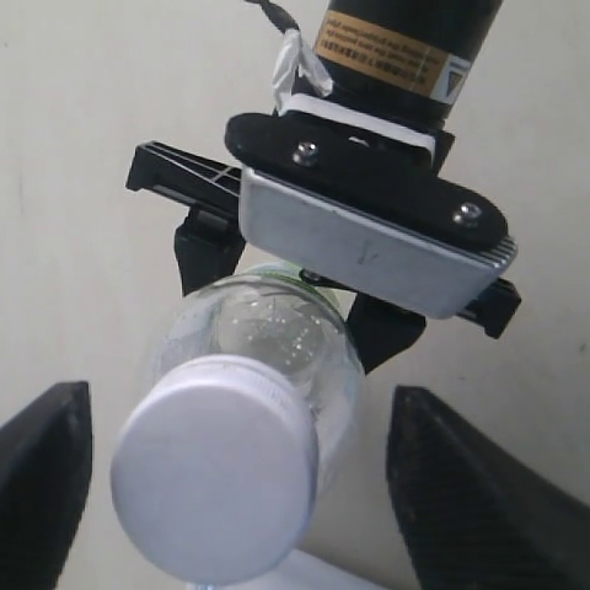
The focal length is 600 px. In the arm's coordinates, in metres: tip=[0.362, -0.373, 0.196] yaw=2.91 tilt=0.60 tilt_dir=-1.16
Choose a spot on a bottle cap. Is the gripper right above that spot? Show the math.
Bottle cap: at (215, 465)
Spot straight below the gripper: (248, 429)
Offset right in the image ≈ -0.002 m
Offset up in the image ≈ -0.005 m
Image right, in the arm's axes = (cos(yaw), sin(yaw)) = (cos(2.91), sin(2.91)) = (-0.973, 0.230)
Image up, in the arm's axes = (-sin(yaw), cos(yaw)) = (-0.230, -0.973)
Move = offset right × image right + offset up × image up = -0.002 × (-0.973, 0.230) + (-0.005) × (-0.230, -0.973) = (0.003, 0.004) m
Target = tip + move = (0.362, -0.373) + (0.003, 0.004) = (0.365, -0.369) m
Distance to move = √(0.003² + 0.004²) = 0.005 m
Lined up (within 0.02 m)? 0.005 < 0.02, so yes
